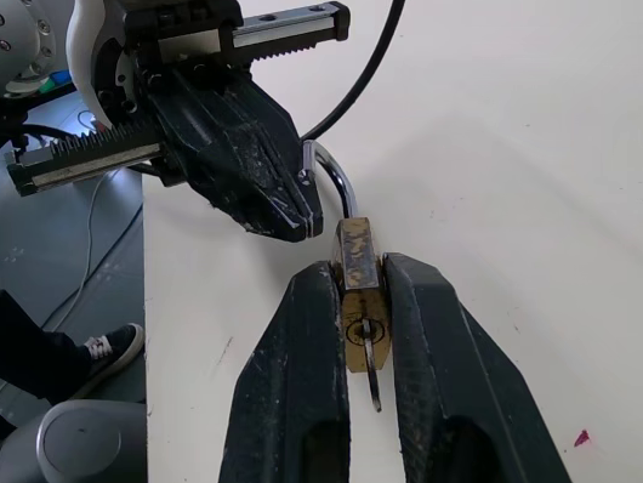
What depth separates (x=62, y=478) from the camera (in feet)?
0.99

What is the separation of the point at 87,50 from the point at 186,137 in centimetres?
5.5

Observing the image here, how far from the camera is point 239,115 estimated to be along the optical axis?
130 mm

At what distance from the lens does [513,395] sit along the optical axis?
6.4 centimetres

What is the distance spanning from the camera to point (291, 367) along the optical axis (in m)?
0.07

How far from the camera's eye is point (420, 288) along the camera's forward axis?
0.262ft

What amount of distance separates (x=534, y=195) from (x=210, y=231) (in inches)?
7.12

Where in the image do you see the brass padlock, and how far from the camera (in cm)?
[359,290], 9.2 cm

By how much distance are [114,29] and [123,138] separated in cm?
3.1

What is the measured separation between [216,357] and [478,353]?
0.18 meters

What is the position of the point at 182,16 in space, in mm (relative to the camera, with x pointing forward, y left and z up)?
(132, 39, 63)

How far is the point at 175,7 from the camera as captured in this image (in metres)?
0.13

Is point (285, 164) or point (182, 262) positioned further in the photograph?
point (182, 262)

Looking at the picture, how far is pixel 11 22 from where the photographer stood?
0.621ft

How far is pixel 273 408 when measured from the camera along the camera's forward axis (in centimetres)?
6.3

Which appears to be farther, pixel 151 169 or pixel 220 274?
pixel 220 274

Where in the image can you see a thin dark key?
[374,393]

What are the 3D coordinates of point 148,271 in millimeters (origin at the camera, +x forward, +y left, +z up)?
(287, 104, -18)

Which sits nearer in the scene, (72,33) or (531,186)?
(72,33)
